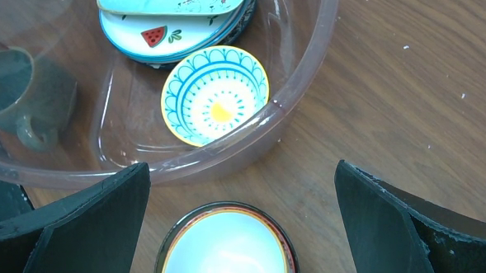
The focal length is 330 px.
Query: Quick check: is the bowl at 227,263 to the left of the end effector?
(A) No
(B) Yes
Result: B
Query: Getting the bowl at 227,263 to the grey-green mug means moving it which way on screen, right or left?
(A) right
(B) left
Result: B
